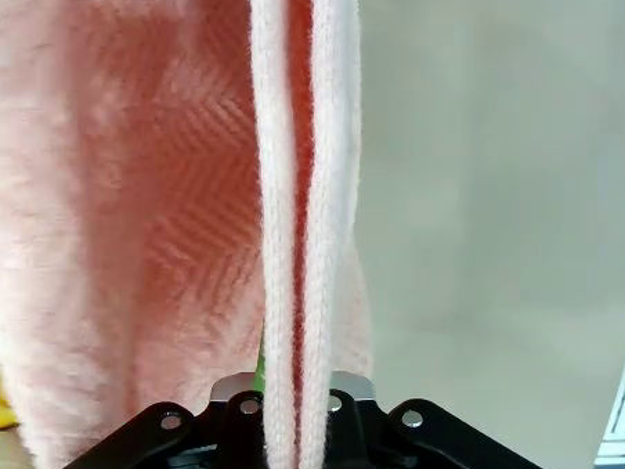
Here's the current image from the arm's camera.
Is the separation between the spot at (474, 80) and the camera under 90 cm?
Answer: Yes.
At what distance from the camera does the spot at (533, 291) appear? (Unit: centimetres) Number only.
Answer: 47.8
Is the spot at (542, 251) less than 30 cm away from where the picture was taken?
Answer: No.
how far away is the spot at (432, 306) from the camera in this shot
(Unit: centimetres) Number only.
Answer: 50.4
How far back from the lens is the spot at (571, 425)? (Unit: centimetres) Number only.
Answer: 50.0
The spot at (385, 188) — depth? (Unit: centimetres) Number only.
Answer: 48.8
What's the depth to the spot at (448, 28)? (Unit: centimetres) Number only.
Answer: 44.2
